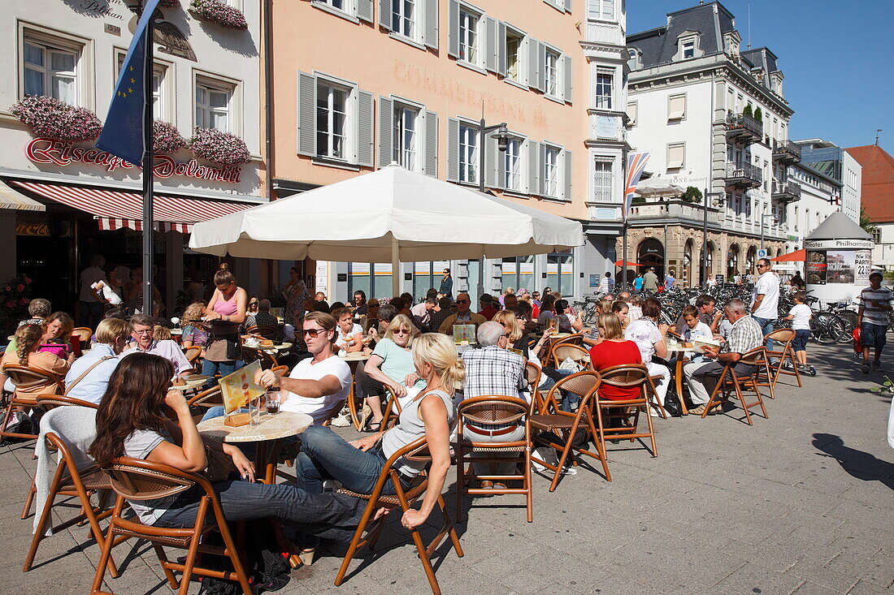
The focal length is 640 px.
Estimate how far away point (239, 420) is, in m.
3.639
